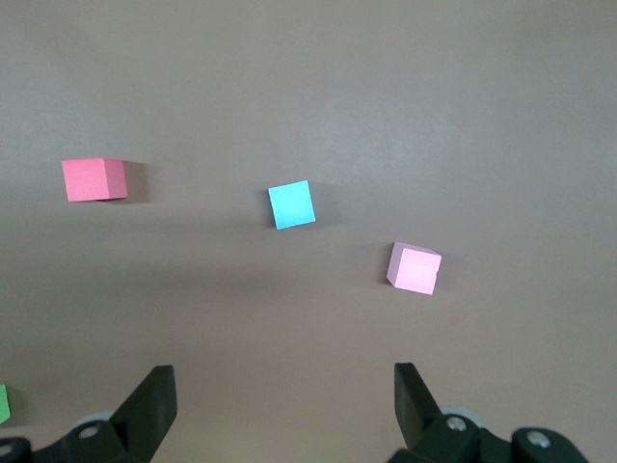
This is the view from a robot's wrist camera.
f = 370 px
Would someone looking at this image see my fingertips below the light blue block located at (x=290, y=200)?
Yep.

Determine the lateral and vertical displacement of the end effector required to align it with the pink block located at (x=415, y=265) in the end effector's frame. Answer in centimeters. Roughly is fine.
To center the pink block located at (x=415, y=265) on the tool axis, the gripper moves 17 centimeters to the right and 3 centimeters down.

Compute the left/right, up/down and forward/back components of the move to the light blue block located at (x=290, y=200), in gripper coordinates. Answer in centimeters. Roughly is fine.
Using the gripper's own axes, the move from the fingertips to the light blue block located at (x=290, y=200) is 1 centimeter to the left, 6 centimeters up and 39 centimeters forward.

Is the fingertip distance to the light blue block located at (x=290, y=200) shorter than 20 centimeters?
nope

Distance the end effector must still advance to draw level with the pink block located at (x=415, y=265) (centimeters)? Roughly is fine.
The forward offset of the pink block located at (x=415, y=265) from the gripper's fingertips along the approach axis is 39 centimeters.

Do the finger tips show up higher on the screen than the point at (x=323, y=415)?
Yep.

